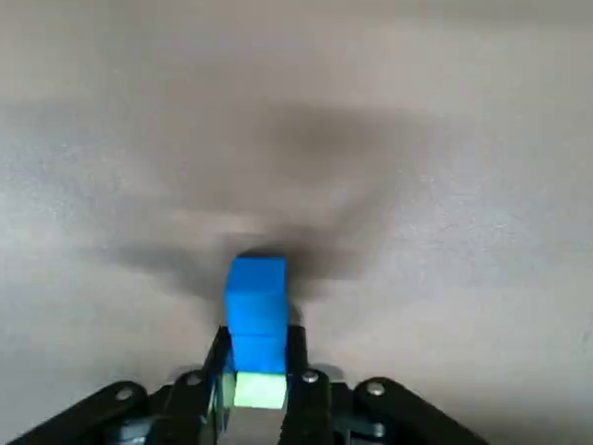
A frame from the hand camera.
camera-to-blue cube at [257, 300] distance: 12 cm
